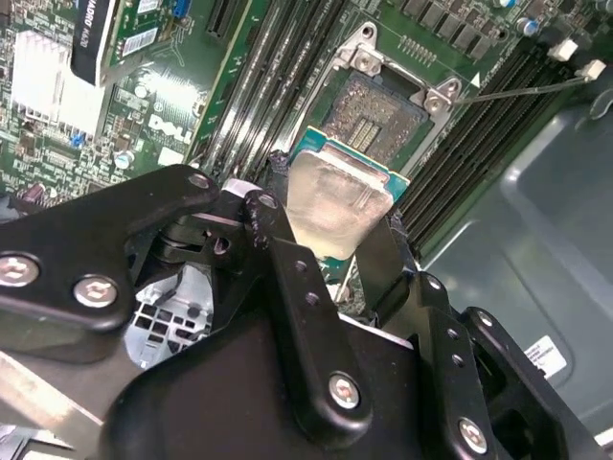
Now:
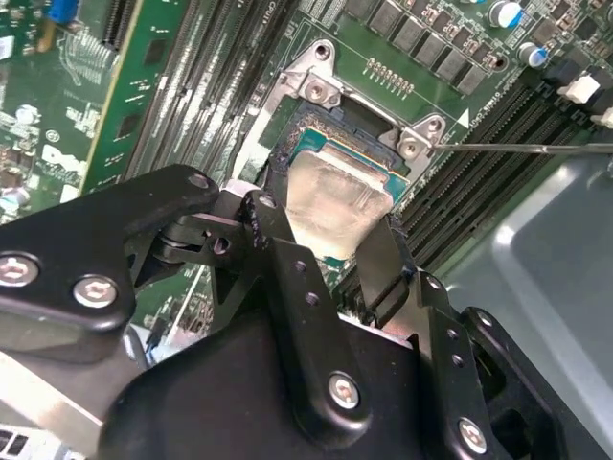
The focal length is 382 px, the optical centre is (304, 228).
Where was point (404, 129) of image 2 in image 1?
[429, 90]
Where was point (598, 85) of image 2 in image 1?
[576, 46]
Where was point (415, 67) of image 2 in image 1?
[437, 41]
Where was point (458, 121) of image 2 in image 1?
[471, 82]
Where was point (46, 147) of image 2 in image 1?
[152, 116]
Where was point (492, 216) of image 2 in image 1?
[501, 160]
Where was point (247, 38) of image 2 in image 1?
[312, 24]
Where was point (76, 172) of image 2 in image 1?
[173, 135]
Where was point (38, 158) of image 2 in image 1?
[145, 125]
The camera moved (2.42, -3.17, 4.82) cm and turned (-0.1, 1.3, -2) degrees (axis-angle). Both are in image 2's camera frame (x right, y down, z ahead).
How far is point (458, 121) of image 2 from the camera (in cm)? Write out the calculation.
Same point in image 1: (471, 82)
Lens distortion: small
With the camera's turn undone = (471, 82) rotated by (0.1, -1.3, 2) degrees = (466, 88)
Parallax in y = 88 - 121 = -33 px
Pixels from centre = 88 - 228 = -140 px
Depth = (focal length × move down - pixels from centre × move ahead) / parallax = (382 × (-3.17) - (-140) × 4.82) / (-33) = (-1210.94 - (-674.8)) / (-33) = -536.14 / (-33) = 16.2 cm
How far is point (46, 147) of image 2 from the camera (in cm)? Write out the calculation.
Same point in image 1: (152, 116)
Lens distortion: small
With the camera's turn undone = (152, 116) rotated by (0.1, -1.3, 2) degrees = (146, 109)
Parallax in x = 146 - 46 = 100 px
Pixels from centre = 146 - 304 = -158 px
Depth = (focal length × move right - pixels from centre × move ahead) / parallax = (382 × 2.42 - (-158) × 4.82) / 100 = (924.44 - (-761.56)) / 100 = 1686 / 100 = 16.9 cm
